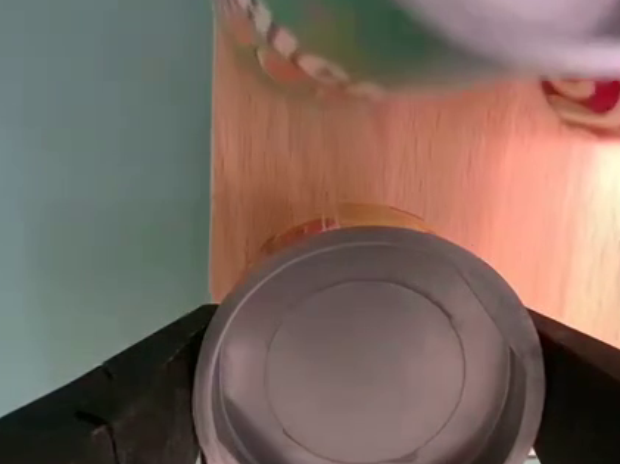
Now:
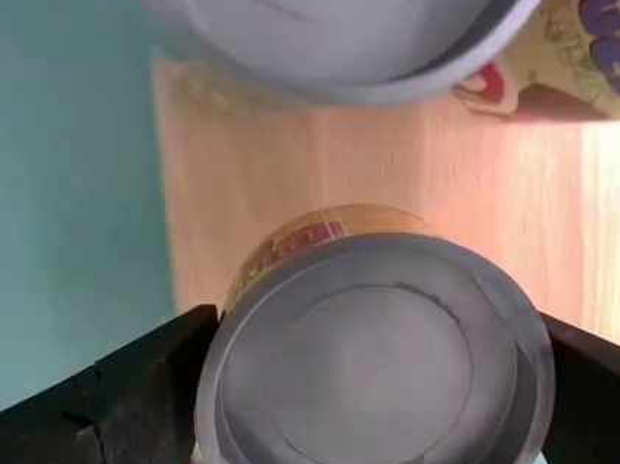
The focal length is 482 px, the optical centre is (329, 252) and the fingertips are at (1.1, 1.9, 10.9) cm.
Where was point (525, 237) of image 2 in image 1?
[602, 269]
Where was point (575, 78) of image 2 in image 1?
out of view
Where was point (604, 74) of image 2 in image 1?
out of view
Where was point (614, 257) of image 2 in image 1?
out of view
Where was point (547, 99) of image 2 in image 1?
out of view
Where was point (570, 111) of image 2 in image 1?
out of view
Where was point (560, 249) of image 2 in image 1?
out of view
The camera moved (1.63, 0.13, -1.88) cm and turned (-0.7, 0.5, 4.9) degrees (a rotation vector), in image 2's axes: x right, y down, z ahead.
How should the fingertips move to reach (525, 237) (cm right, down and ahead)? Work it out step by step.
In image 1: (602, 269)
Lens distortion: small
With the camera's turn undone = (602, 269) rotated by (0.7, -0.5, -4.9) degrees = (597, 240)
Parallax in x = 597 - 525 = 72 px
Pixels from centre = 597 - 329 = 268 px
Depth = (focal length * move right - pixels from centre * move ahead) / parallax = (482 * 1.63 - 268 * (-1.88)) / 72 = (785.66 - (-503.84)) / 72 = 1289.5 / 72 = 17.9 cm
Right of the camera = (x - centre x) * depth / focal length = (525 - 329) * 17.9 / 482 = 7.3 cm
Down from the camera = (y - centre y) * depth / focal length = (237 - 252) * 17.9 / 482 = -0.6 cm
From the fingertips = (right, down, depth) - fingertips = (7.3, -0.6, 17.9) - (1.1, 1.9, 10.9) = (6.2, -2.5, 7.0) cm
Between the fingers? no
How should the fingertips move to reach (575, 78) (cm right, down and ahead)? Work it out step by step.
In image 1: out of view, so can't triangulate
Estimated depth ≈ 10.6 cm
Right of the camera = (x - centre x) * depth / focal length = (575 - 329) * 10.6 / 482 = 5.4 cm
Down from the camera = (y - centre y) * depth / focal length = (78 - 252) * 10.6 / 482 = -3.8 cm
From the fingertips = (right, down, depth) - fingertips = (5.4, -3.8, 10.6) - (1.1, 1.9, 10.9) = (4.3, -5.7, -0.3) cm
Between the fingers? no
